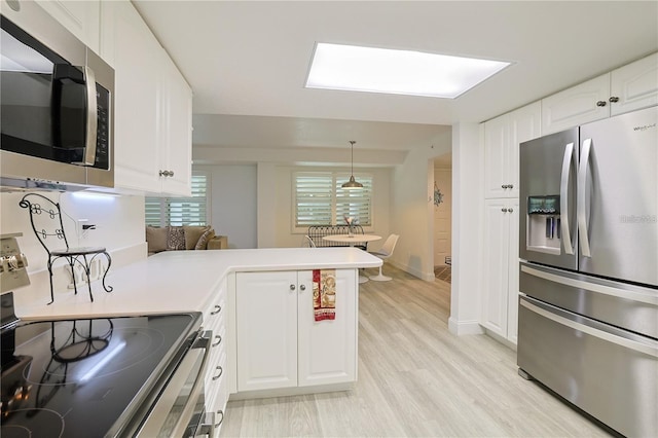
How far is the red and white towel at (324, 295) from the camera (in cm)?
196.0
